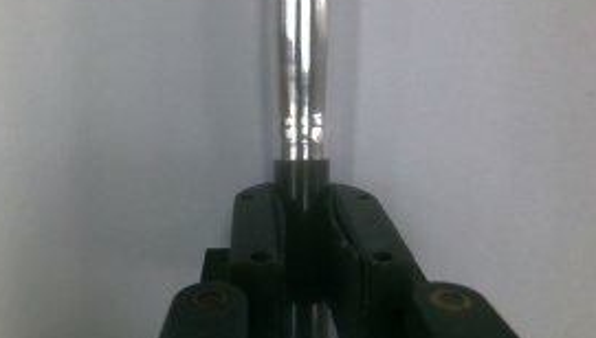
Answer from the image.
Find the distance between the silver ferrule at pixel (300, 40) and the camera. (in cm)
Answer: 9.7 centimetres
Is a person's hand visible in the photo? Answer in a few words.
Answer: No, no hand is visible.
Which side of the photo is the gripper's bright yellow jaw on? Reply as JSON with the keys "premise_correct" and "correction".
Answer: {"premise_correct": false, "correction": "Neither jaw is yellow; there are dark, blackish jaws on both the left and the right."}
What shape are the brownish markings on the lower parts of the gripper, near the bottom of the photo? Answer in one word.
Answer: Rings
